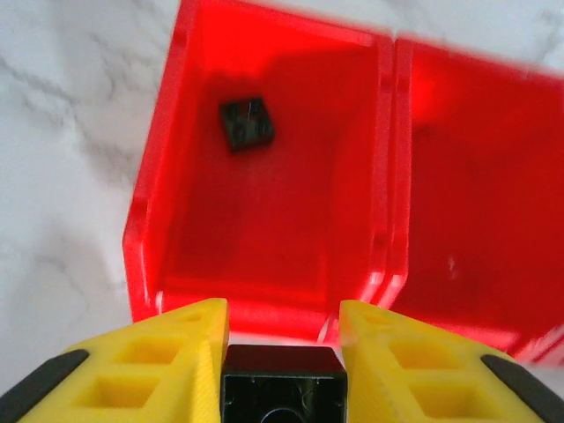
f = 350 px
the black lego at column 282, row 386 camera distance = 3 in
point column 176, row 272 observed depth = 9 in
closer one (point column 457, row 201, point column 251, row 250) = Point column 251, row 250
camera range to point column 77, row 213 = 9 in
